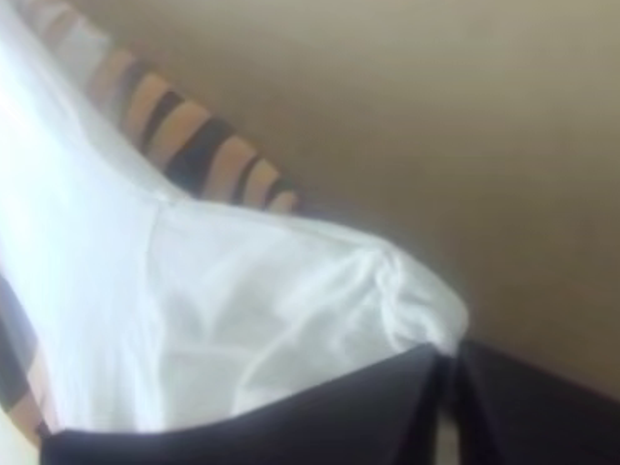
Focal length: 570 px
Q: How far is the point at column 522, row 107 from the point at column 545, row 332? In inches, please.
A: 2.8 inches
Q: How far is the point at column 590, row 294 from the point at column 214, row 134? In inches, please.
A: 5.8 inches
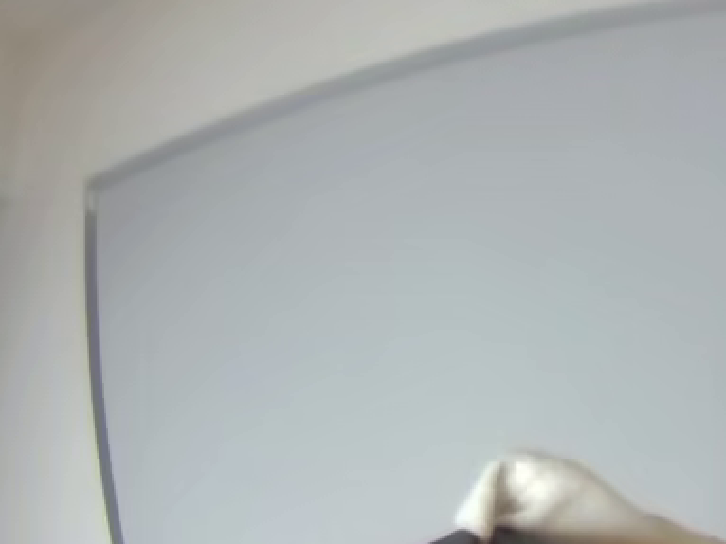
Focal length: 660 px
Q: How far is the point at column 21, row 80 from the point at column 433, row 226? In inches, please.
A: 39.5 inches
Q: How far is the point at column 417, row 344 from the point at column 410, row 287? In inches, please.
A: 2.9 inches
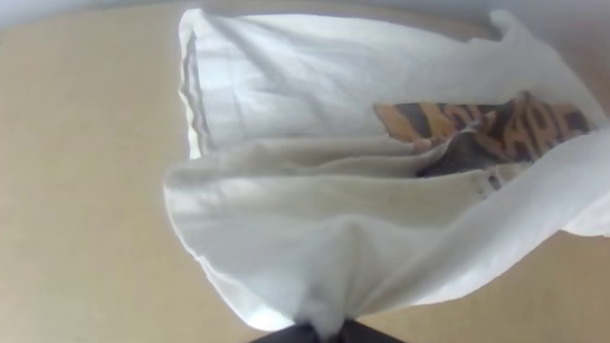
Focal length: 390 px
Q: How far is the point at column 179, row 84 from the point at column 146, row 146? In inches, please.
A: 3.0 inches
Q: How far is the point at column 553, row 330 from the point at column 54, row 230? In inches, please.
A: 16.8 inches
